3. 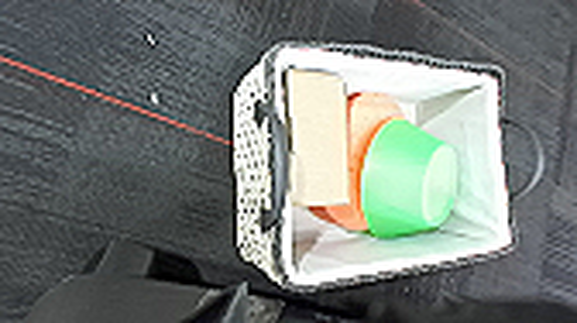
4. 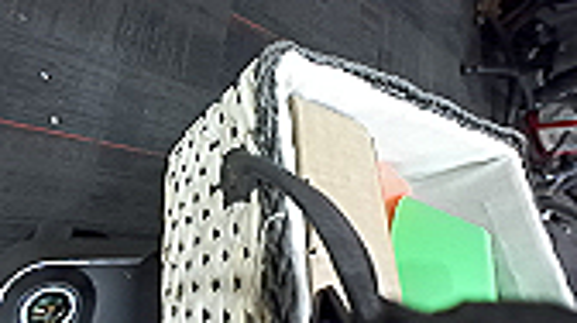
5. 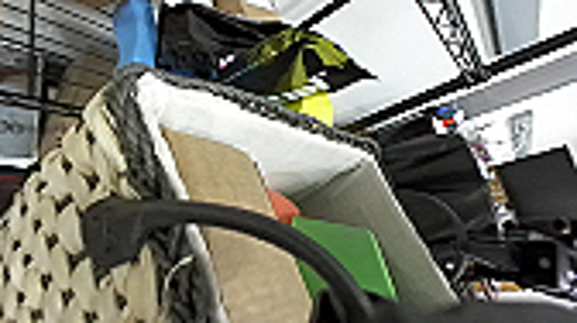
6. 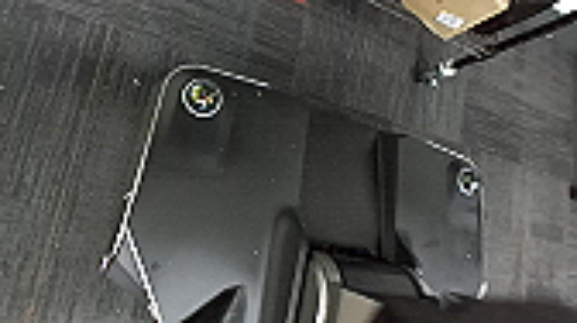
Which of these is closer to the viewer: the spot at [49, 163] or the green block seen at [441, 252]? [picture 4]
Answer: Comparing how far the spot at [49, 163] and the green block seen at [441, 252] are from the camera, the nearer is the green block seen at [441, 252].
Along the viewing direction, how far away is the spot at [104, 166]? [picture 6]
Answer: The distance between the lens and the spot at [104, 166] is 53.8 cm.
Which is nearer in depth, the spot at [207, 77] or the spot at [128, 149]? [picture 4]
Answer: Comparing the spot at [207, 77] with the spot at [128, 149], the nearer to the camera is the spot at [128, 149].
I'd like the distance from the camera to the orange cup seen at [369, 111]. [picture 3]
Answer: The depth at the orange cup seen at [369, 111] is 50.5 cm.
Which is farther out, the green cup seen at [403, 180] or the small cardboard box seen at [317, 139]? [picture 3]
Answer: As for the green cup seen at [403, 180] and the small cardboard box seen at [317, 139], the farther away is the green cup.
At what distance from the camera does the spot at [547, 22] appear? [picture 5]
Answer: Measured from the camera, the spot at [547, 22] is 96.3 cm away.
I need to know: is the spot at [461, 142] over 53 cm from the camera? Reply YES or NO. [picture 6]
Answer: YES
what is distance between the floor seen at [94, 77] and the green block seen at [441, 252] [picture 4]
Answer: The Euclidean distance from the floor seen at [94, 77] to the green block seen at [441, 252] measures 72.7 cm.
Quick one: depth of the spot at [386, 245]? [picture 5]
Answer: Seen from the camera, the spot at [386, 245] lies at a depth of 38.7 cm.
